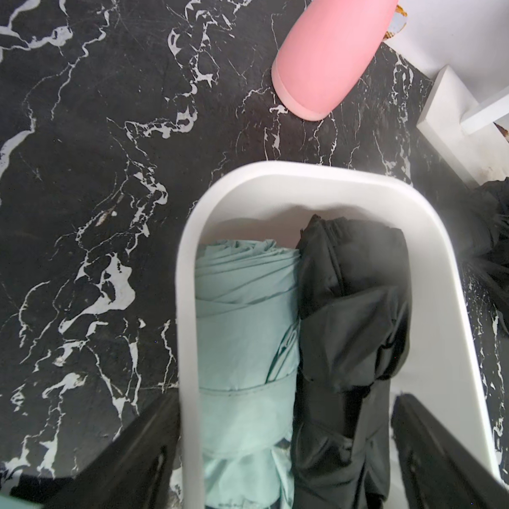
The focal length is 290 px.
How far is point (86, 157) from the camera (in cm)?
21.4
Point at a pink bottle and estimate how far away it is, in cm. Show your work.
Pixel: (335, 36)
Edge pixels: (294, 25), (365, 69)
Span in pixels = sqrt((365 - 294)^2 + (69 - 25)^2) = 84 px
Physical span ≈ 7.5 cm
Distance from the camera = focal length * physical span / span in pixels = 290 * 7.5 / 84 = 25.9 cm
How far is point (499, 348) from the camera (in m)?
0.400
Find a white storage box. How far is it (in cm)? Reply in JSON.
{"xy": [264, 200], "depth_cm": 14.5}
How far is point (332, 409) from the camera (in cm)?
15.1
